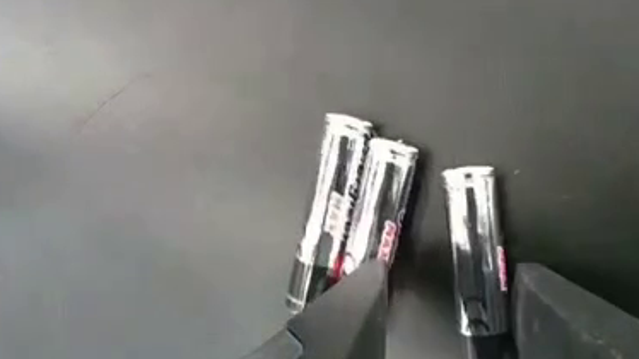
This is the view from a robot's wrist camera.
Can you tell how far the spot at (5,115) is from the camera in inches? Just the number. 7.0
At what distance from the camera does the spot at (222,7) appear in inches? Just the number. 5.5
What's nearer the camera in this picture, the spot at (400,14) or the spot at (65,294)? spot at (400,14)
How far is the spot at (164,310) from me, looking through this camera in inches? Just the number. 5.8
